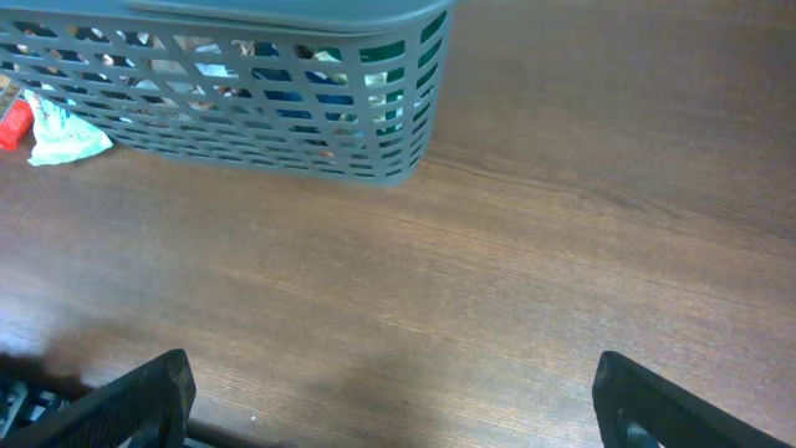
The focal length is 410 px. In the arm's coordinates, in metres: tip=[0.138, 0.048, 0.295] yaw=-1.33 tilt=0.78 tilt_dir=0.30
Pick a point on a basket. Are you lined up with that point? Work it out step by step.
Basket: pixel (275, 88)
Where the gripper would land if it went straight down: (416, 369)
Error right in the image ≈ -0.086 m
Error up in the image ≈ 0.173 m
Image right, in the arm's axes = (cos(yaw), sin(yaw)) = (cos(-1.33), sin(-1.33)) = (0.238, -0.971)
Image up, in the arm's axes = (-sin(yaw), cos(yaw)) = (0.971, 0.238)
Move = error right × image right + error up × image up = -0.086 × (0.238, -0.971) + 0.173 × (0.971, 0.238) = (0.148, 0.125) m
Goal = tip + move = (0.138, 0.048) + (0.148, 0.125) = (0.286, 0.173) m
Distance to move = √(0.148² + 0.125²) = 0.194 m
Lined up (within 0.02 m)? 0.194 ≥ 0.02, so no
